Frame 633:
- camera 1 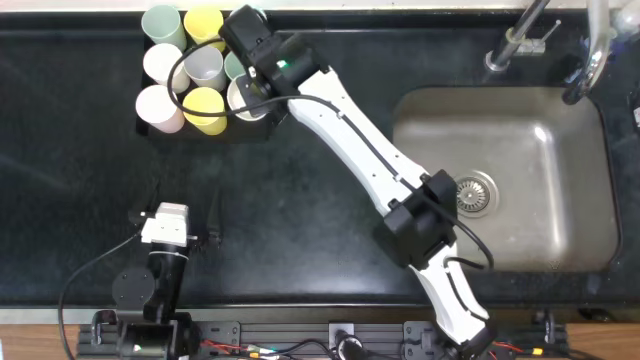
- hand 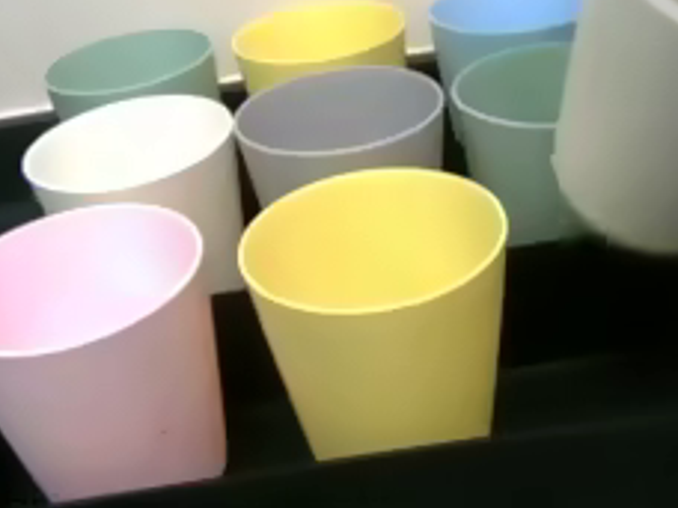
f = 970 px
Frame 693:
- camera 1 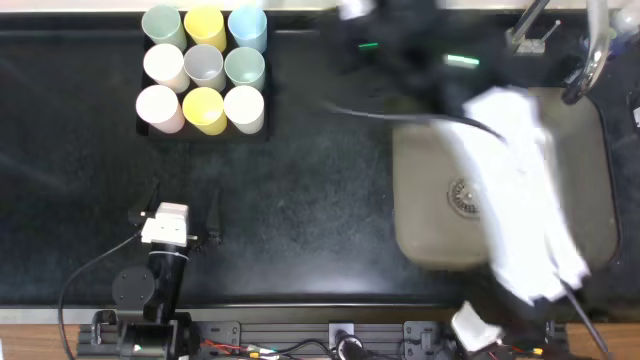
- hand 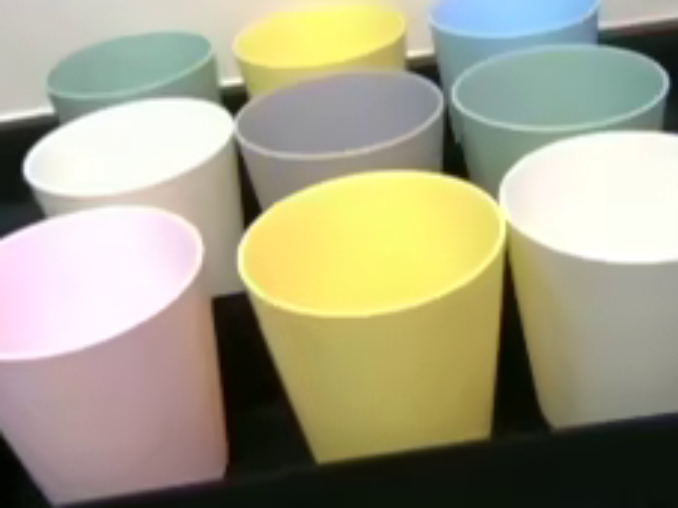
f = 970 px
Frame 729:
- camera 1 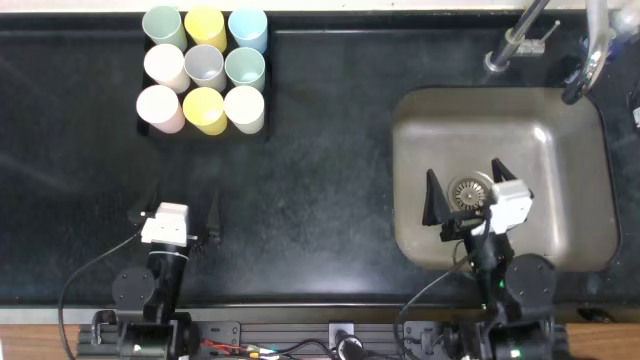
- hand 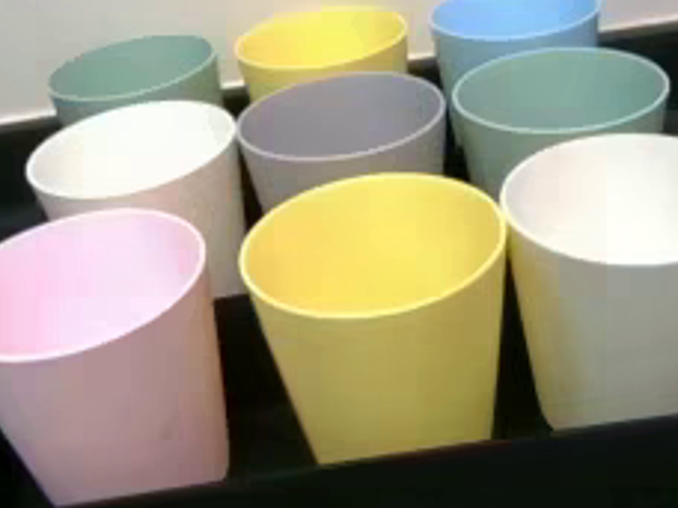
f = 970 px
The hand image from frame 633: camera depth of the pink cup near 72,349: 0.240 m
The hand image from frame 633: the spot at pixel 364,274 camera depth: 0.294 m
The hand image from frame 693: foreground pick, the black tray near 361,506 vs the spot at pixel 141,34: the black tray near 361,506
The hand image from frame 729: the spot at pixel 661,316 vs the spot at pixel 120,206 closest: the spot at pixel 661,316
